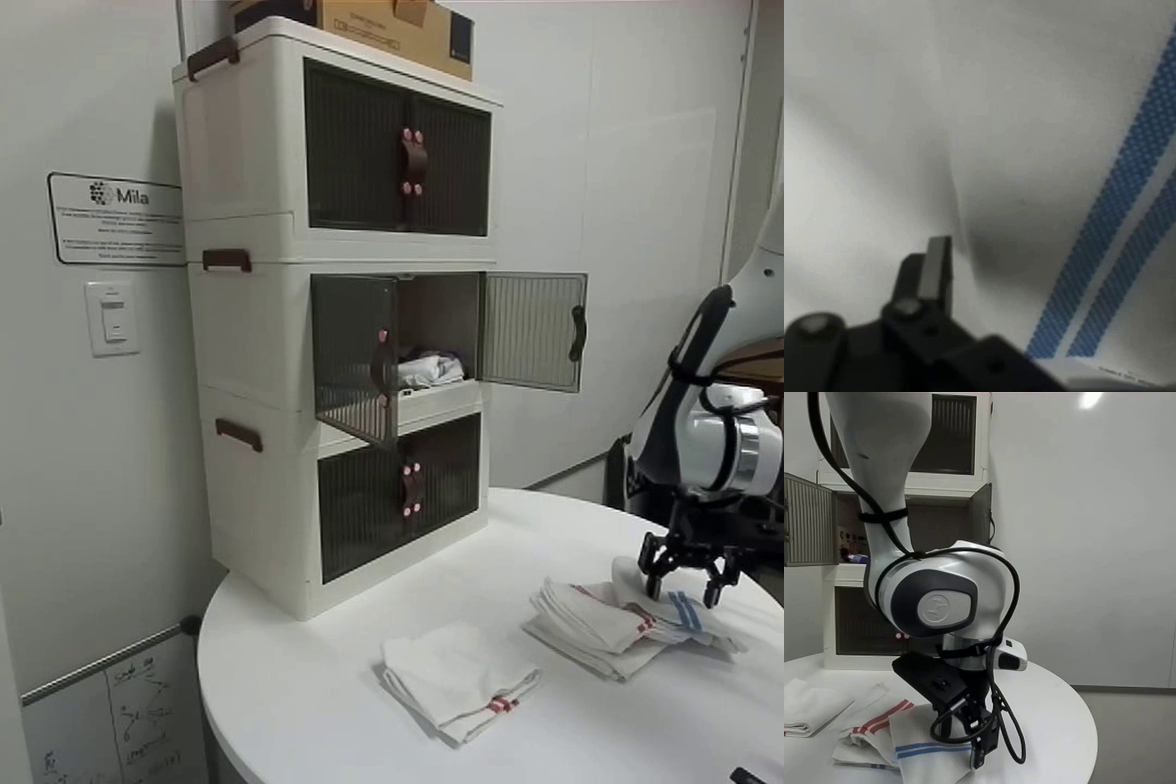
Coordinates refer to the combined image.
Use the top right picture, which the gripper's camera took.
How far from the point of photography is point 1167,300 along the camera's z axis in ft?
0.56

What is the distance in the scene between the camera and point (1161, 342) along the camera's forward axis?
0.18 m

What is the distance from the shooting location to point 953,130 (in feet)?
0.53

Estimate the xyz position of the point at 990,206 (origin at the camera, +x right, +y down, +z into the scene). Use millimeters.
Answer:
(3, 3, 166)

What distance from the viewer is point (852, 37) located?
0.16m

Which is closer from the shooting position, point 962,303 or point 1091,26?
point 1091,26

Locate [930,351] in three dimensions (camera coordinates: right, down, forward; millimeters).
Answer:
(-9, 30, 104)

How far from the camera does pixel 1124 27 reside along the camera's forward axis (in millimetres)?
137

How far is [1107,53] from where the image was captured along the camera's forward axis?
0.14m

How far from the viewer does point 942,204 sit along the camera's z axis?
0.17 metres

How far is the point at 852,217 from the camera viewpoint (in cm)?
17.6

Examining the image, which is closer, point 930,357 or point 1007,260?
point 930,357

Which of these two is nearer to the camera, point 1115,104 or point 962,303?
point 1115,104

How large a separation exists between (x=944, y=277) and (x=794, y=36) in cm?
8.1

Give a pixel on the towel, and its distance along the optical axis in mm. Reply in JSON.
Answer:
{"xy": [1041, 119], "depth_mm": 151}

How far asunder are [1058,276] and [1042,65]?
0.07m

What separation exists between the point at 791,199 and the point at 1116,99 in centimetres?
10.5

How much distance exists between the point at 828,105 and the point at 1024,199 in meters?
0.07
